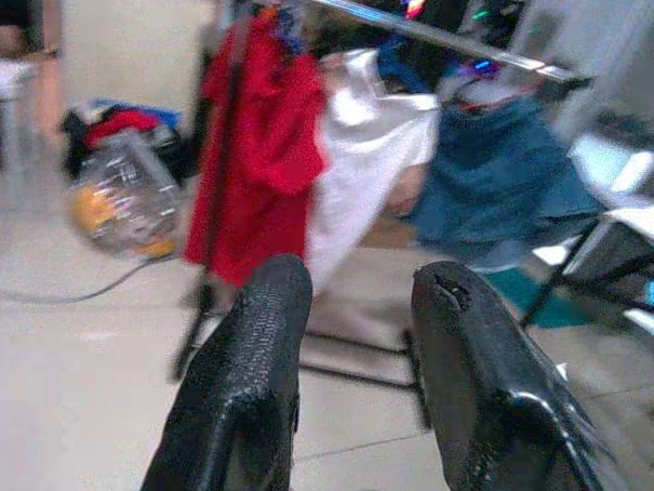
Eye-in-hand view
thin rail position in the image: (406, 27)
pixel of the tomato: tomato not found
